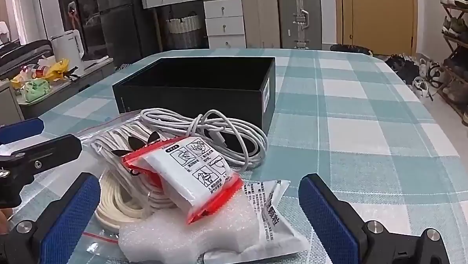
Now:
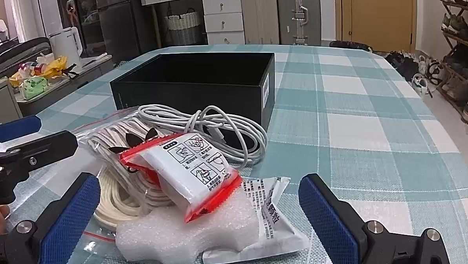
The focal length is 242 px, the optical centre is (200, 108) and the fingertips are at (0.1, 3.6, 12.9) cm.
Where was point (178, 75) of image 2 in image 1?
[180, 80]
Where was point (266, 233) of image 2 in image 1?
[266, 235]
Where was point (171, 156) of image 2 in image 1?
[173, 159]
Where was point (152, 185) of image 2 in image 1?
[155, 187]
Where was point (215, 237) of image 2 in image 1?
[216, 238]
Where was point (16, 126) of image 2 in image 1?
[19, 128]
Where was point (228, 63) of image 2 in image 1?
[229, 67]
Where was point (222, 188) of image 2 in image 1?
[223, 191]
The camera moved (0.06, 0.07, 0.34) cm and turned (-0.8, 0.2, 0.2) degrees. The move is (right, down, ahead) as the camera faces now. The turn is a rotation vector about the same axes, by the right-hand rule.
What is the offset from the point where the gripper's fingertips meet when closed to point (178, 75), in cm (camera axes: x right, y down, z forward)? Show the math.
In image 1: (180, 80)
Lens distortion: small
Corrected for the turn = (180, 80) rotated by (0.8, -0.2, -0.2) degrees = (179, 77)
Parallax in y = 77 - 75 = 2 px, too small to triangulate
Estimated depth ~ 36.9 cm
Right of the camera = (x - centre x) * depth / focal length = (178 - 200) * 36.9 / 242 = -3.4 cm
Down from the camera = (y - centre y) * depth / focal length = (75 - 108) * 36.9 / 242 = -5.0 cm
From the fingertips = (right, down, depth) - fingertips = (-3.4, -5.0, 36.9) - (0.1, 3.6, 12.9) = (-3.5, -8.6, 24.0) cm
Between the fingers? no
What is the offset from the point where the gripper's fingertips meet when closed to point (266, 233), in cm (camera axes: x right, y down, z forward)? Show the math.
In image 1: (266, 235)
Lens distortion: too large to triangulate
Estimated depth ~ 14.6 cm
Right of the camera ~ 4.6 cm
Down from the camera ~ 8.5 cm
From the fingertips = (right, down, depth) - fingertips = (4.6, 8.5, 14.6) - (0.1, 3.6, 12.9) = (4.5, 4.9, 1.7) cm
Between the fingers? no
